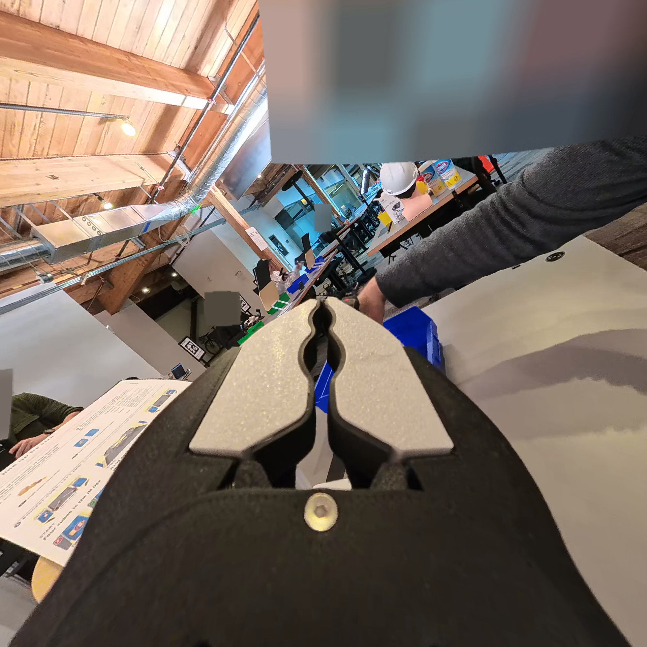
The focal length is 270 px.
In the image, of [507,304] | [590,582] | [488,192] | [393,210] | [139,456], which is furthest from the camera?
[393,210]

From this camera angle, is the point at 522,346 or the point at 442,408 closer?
the point at 442,408

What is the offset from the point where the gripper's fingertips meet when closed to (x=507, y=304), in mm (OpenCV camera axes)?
(405, -31, 456)

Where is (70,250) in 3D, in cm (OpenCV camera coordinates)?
(-268.0, -77.6, 287.3)

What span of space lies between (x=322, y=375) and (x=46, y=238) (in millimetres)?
3460

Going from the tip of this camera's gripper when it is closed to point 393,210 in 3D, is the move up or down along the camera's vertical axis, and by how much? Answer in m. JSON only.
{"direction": "up", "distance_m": 0.808}

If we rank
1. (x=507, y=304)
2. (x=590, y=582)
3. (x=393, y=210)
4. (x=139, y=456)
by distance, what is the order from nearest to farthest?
1. (x=139, y=456)
2. (x=590, y=582)
3. (x=507, y=304)
4. (x=393, y=210)

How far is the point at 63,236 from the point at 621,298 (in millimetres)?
3997

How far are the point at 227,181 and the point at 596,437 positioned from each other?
17.881 feet

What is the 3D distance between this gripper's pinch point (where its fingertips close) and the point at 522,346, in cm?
49.8

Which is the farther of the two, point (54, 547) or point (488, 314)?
point (488, 314)

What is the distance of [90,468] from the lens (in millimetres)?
401

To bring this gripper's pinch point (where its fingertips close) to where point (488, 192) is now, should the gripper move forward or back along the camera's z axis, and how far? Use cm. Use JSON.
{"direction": "forward", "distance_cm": 156.5}

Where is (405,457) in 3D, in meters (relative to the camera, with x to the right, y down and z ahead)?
(0.019, 0.030, 0.062)

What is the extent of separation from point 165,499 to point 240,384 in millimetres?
32

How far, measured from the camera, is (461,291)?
769 millimetres

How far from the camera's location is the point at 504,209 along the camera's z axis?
42.1 centimetres

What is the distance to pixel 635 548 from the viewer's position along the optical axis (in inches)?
9.54

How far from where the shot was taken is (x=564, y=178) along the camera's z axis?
361 millimetres

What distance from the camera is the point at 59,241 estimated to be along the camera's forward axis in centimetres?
272.2

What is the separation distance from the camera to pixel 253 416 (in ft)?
0.23

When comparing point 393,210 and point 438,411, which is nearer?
point 438,411

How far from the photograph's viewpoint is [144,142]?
3634 millimetres

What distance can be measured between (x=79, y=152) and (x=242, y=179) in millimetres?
2084

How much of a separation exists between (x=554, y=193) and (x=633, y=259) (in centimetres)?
157.6

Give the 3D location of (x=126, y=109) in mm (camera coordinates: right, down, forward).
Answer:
(-2188, -2383, 3020)

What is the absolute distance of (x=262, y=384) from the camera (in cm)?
8.0
